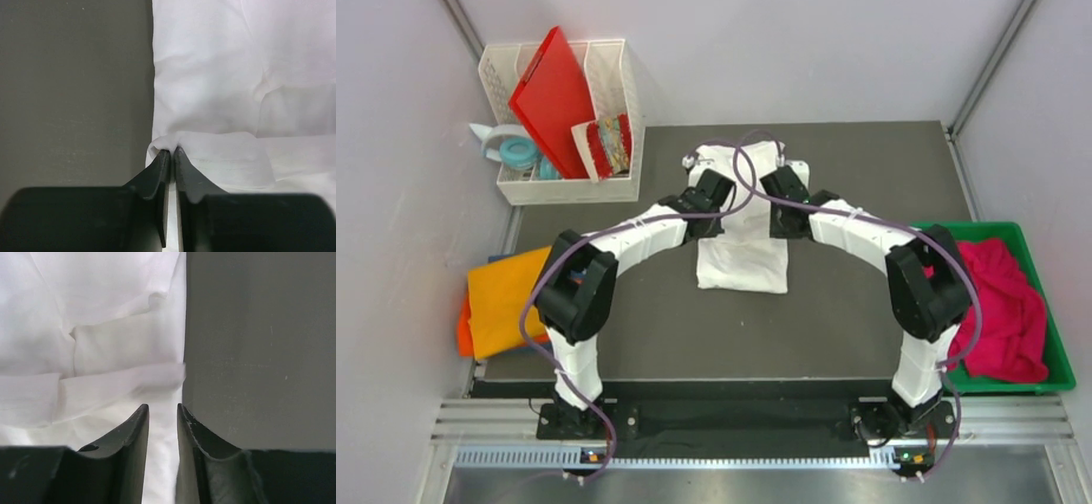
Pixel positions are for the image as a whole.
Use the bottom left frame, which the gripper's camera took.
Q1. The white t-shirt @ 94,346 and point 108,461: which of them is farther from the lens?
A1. My answer is the white t-shirt @ 94,346.

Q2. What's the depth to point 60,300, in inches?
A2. Point 60,300 sits about 7 inches away.

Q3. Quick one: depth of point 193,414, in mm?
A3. About 206 millimetres.

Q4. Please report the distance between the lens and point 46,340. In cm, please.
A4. About 19 centimetres.

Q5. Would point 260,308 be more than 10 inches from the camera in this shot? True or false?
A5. False

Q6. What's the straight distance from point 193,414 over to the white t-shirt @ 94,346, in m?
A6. Close to 0.11 metres.

